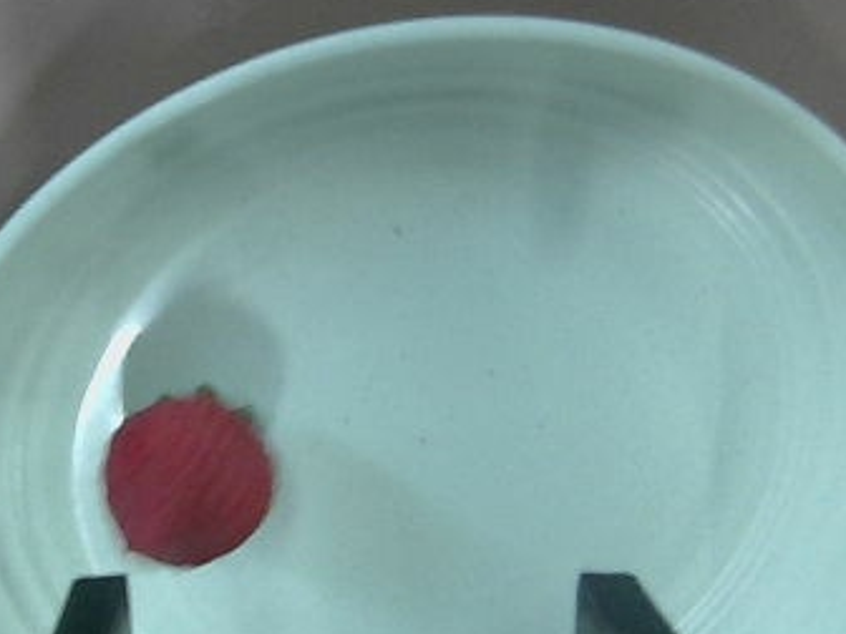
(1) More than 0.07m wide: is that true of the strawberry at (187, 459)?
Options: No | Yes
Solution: No
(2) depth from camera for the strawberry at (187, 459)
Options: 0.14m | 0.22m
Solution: 0.22m
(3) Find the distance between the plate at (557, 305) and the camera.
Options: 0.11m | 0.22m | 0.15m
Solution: 0.22m
